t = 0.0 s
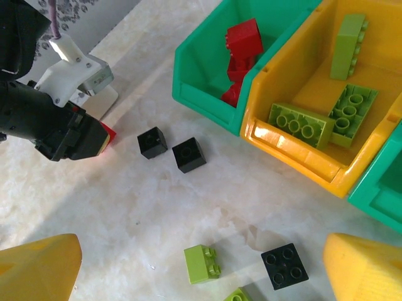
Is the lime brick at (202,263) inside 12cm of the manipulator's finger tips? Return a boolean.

False

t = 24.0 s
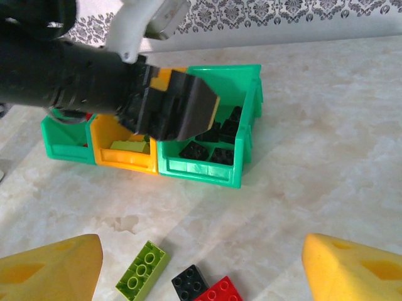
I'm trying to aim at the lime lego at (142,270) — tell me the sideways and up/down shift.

Left: 7.1cm, down: 18.8cm

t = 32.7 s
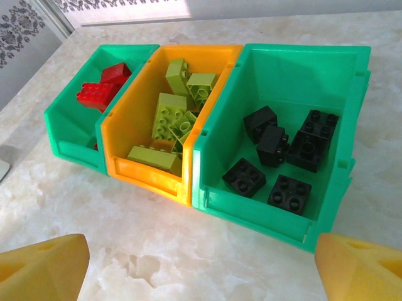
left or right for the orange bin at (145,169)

Left

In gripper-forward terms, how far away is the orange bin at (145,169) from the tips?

16.4cm

